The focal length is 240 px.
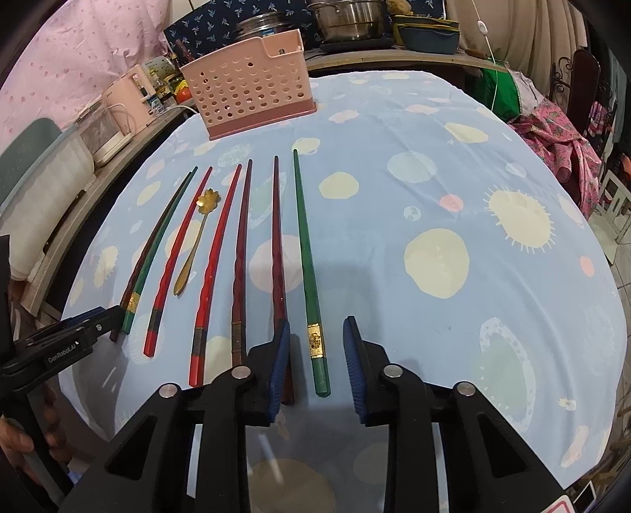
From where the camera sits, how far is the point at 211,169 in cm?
27.9

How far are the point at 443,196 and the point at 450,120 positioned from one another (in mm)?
162

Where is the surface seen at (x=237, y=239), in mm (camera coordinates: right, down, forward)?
(-64, -21, 190)

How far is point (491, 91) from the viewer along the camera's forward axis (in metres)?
0.545

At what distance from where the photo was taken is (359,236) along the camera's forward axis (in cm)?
16.7

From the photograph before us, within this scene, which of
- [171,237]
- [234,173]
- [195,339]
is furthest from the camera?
[234,173]

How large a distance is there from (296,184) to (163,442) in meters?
0.209

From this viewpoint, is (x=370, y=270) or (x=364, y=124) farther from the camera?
(x=364, y=124)

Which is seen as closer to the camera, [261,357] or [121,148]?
[261,357]

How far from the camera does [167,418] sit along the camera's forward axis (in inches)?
1.99

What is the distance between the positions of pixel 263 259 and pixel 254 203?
0.228 feet

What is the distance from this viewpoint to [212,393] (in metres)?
0.064

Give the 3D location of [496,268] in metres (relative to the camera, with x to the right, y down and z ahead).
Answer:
(0.117, 0.002, 0.128)

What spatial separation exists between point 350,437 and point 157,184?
0.399 m

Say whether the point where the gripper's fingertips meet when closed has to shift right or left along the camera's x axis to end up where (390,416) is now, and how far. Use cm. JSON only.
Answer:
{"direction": "right", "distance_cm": 2.2}

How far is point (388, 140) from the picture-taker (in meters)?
0.227

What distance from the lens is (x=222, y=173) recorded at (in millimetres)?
263

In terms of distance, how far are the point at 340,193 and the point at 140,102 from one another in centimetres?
88.5

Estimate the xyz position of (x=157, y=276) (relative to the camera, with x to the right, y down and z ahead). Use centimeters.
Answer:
(-14.8, 1.1, 19.2)

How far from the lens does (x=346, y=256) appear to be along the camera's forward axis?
16.0 cm

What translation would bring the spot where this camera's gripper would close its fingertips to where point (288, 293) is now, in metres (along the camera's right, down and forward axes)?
(-0.019, -0.019, 0.025)

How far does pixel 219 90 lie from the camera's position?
278 millimetres

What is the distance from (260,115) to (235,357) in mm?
343

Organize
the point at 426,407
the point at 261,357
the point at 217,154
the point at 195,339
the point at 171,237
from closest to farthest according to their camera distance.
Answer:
the point at 426,407 → the point at 261,357 → the point at 195,339 → the point at 171,237 → the point at 217,154

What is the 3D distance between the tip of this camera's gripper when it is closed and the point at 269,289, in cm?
4.8

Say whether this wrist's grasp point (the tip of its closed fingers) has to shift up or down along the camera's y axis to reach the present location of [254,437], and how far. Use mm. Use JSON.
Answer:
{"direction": "down", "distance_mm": 56}
